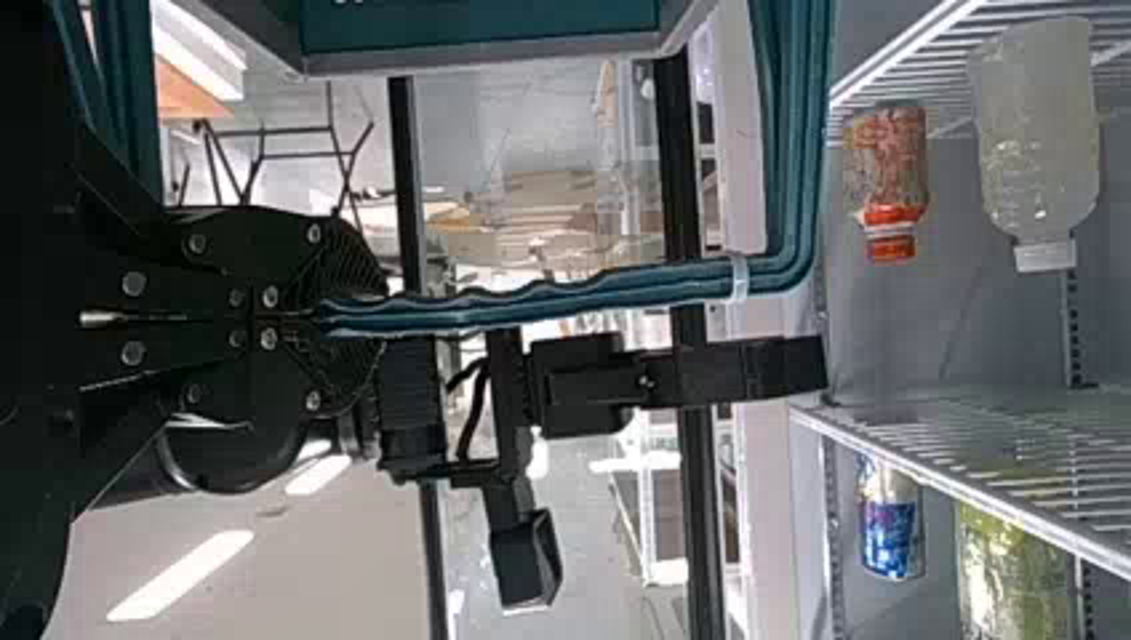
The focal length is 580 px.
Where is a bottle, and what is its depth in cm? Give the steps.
Pixel: (884, 134)
Opposite edges: (882, 106), (890, 263)
Span in pixels = √((890 − 882)² + (263 − 106)²) = 157 px
True span ≈ 13.0 cm
Distance from the camera = focal length × true span ÷ span in pixels = 580 × 13.0 ÷ 157 = 48.0 cm
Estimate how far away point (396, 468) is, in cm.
34.6
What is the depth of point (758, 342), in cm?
27.6
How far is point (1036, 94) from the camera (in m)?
0.353
